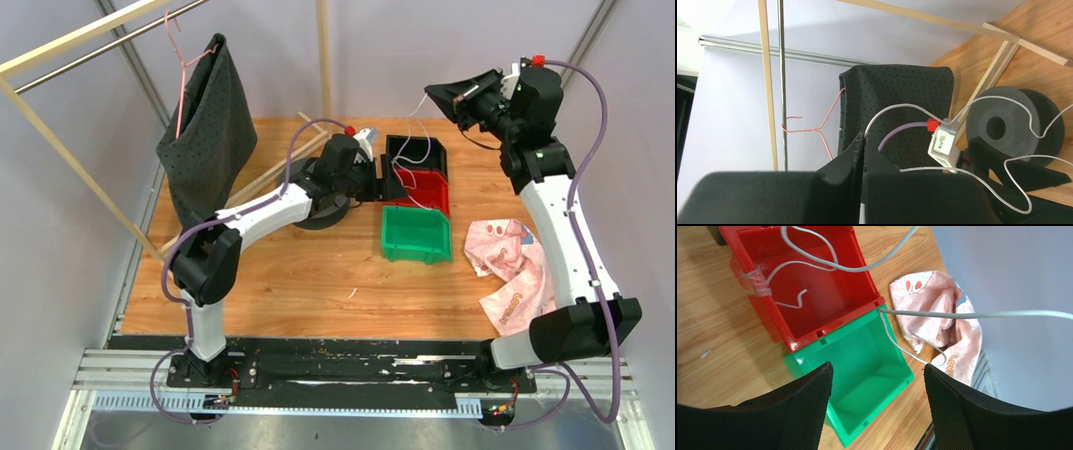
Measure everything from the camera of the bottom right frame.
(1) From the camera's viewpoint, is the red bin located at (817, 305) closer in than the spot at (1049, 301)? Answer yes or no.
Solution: Yes.
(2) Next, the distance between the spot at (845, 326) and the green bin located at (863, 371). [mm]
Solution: Around 128 millimetres.
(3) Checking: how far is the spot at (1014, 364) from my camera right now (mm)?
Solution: Around 631 millimetres.
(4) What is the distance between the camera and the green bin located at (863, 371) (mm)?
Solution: Around 340 millimetres.
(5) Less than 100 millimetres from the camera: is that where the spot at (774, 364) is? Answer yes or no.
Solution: No.
